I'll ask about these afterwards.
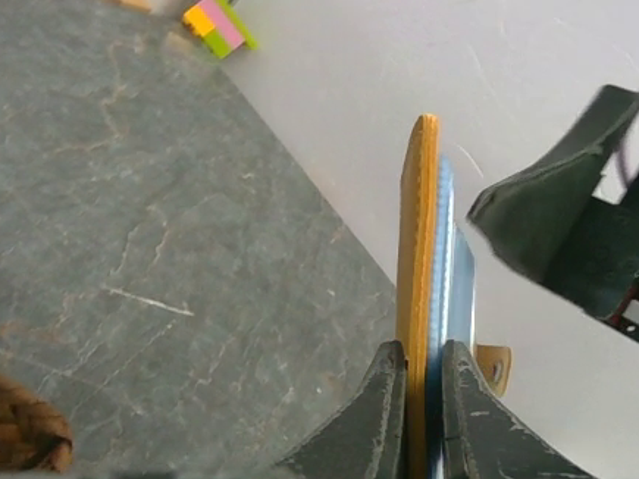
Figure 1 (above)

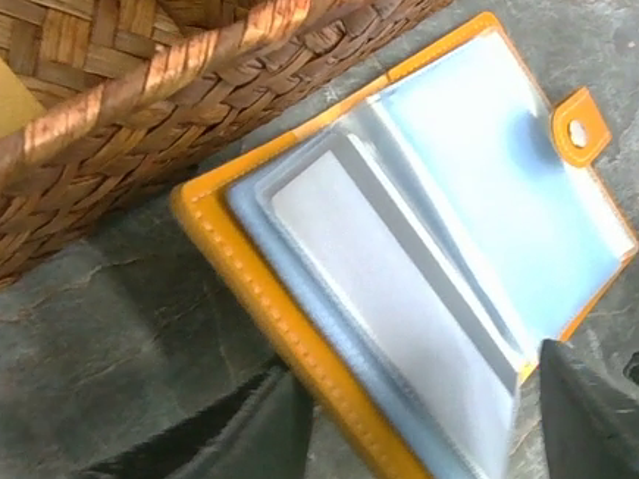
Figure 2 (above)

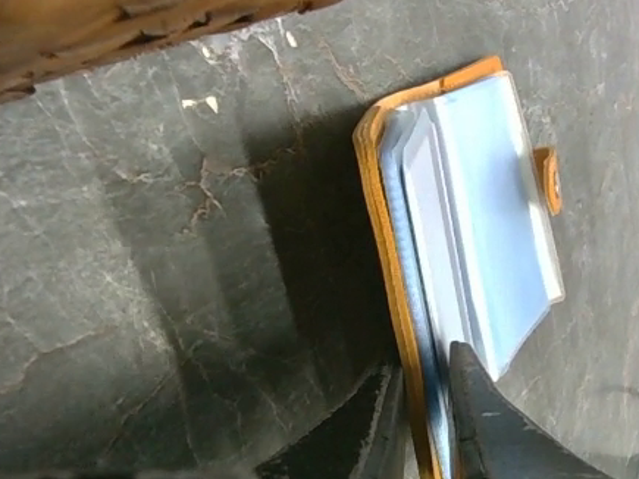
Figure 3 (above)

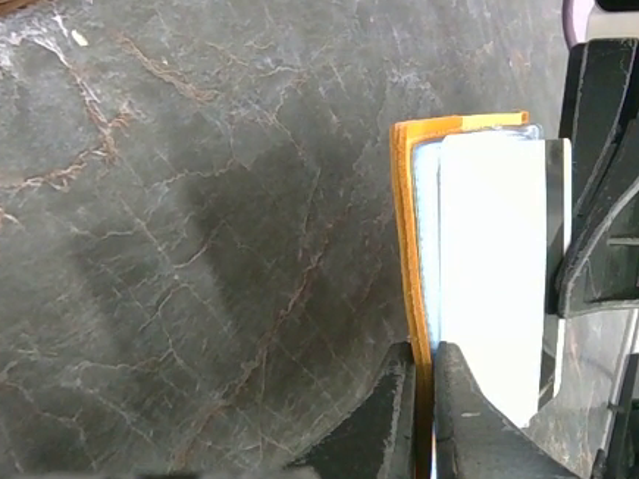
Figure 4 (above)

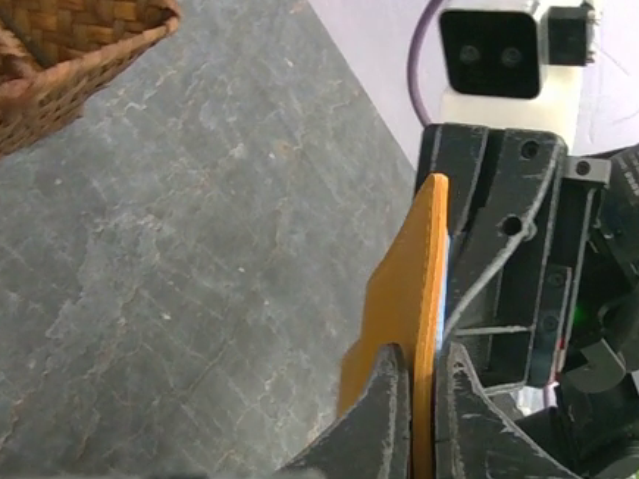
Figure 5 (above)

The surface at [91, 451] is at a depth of 9.9 in.
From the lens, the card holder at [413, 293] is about 5.5 in away.
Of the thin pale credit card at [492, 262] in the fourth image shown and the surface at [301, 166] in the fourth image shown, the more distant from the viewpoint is the surface at [301, 166] in the fourth image shown.
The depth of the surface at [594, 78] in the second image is 9.5 in.
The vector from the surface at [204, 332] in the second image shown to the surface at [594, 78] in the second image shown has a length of 7.1 in.
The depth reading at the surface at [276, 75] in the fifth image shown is 21.6 in.
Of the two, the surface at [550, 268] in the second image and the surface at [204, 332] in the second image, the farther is the surface at [550, 268] in the second image.
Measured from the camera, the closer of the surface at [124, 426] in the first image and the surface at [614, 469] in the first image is the surface at [124, 426] in the first image.
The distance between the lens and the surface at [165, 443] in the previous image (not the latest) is 5.8 in.
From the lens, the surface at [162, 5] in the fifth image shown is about 11.7 in away.
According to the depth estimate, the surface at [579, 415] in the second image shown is 4.0 in from the camera.
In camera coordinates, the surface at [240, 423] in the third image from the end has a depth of 5.3 in.
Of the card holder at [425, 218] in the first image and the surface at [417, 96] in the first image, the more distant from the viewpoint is the surface at [417, 96] in the first image.
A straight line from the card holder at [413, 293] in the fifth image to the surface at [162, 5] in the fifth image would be 8.4 in long.
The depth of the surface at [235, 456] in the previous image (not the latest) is 6.4 in.
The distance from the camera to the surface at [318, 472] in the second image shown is 6.5 in.
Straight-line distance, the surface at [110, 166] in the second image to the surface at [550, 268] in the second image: 5.3 in.
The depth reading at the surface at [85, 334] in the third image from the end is 4.3 in.
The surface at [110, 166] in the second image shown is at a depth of 4.4 in.
